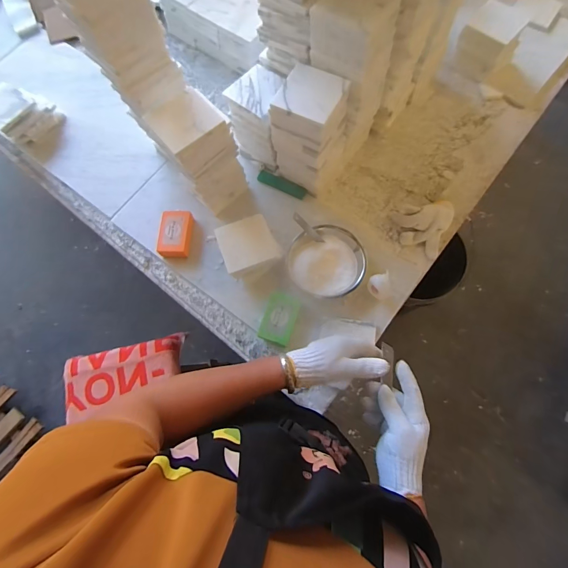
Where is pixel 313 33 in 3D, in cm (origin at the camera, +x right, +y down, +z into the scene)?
(4.6, -39.3, 52.5)

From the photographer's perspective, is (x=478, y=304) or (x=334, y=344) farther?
(x=478, y=304)

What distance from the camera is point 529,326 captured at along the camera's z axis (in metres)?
1.423

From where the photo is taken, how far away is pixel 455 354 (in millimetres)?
1383

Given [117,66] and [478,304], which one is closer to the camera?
[117,66]

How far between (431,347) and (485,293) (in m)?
0.357

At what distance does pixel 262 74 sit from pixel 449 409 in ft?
4.313

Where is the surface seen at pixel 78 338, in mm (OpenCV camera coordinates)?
(-921, 244, 1497)

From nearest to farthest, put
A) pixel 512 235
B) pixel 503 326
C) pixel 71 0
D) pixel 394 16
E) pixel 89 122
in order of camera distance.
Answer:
pixel 71 0 → pixel 394 16 → pixel 89 122 → pixel 503 326 → pixel 512 235

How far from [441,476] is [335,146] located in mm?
1249

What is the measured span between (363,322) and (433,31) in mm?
566

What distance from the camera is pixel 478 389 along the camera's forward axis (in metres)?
1.327

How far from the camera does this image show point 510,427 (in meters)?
1.263

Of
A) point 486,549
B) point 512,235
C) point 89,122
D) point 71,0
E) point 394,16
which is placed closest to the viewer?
point 71,0

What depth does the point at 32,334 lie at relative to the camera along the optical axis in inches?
57.73

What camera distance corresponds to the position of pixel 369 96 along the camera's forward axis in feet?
2.066

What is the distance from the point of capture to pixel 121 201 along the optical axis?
75.3 cm

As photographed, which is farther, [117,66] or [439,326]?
[439,326]

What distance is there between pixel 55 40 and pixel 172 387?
1033mm

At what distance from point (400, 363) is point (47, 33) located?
1.208 metres

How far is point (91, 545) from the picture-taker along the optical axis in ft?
0.581

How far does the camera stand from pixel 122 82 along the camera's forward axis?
54.6 centimetres

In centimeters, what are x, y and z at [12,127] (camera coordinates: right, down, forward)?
(-62.2, -35.8, 76.7)
